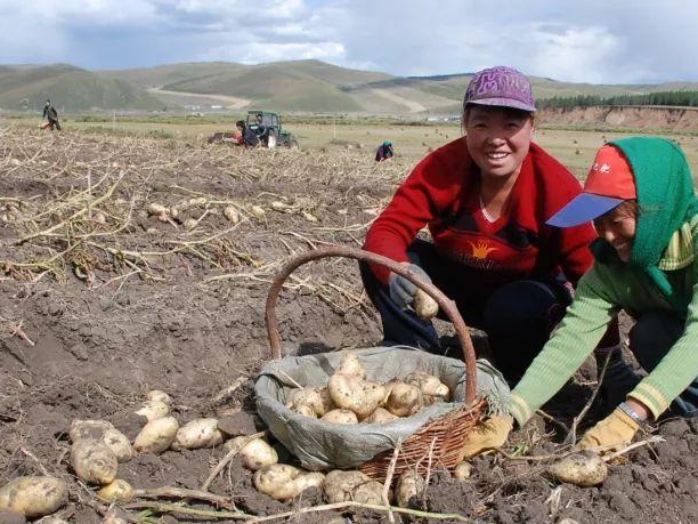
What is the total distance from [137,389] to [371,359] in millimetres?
1103

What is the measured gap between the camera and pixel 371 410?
305cm

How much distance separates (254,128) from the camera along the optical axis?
912 inches

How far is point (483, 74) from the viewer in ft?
10.9

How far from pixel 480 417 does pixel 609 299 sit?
0.73 meters

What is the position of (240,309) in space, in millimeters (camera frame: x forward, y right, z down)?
(4397, -584, 262)

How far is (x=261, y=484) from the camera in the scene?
2874mm

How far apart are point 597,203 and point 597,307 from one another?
1.88 feet

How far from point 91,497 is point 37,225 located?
8.54ft

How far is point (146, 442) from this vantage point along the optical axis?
310 centimetres

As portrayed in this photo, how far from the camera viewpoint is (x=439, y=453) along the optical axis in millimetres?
2772

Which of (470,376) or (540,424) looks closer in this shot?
(470,376)

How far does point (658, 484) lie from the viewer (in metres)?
2.65

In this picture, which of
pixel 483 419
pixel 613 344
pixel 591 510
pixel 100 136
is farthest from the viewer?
pixel 100 136

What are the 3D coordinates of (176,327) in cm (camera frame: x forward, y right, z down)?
(406, -85, 33)

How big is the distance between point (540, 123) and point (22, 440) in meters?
77.0

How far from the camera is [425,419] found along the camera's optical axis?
8.90ft

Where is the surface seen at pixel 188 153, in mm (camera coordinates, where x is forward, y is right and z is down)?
(10462, -2005, -1355)

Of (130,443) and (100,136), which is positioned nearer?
(130,443)

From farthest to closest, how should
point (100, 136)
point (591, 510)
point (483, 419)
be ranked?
point (100, 136) → point (483, 419) → point (591, 510)

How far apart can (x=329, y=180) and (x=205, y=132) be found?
85.5 ft

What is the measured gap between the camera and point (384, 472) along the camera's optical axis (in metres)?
2.77

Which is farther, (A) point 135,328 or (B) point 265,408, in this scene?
(A) point 135,328
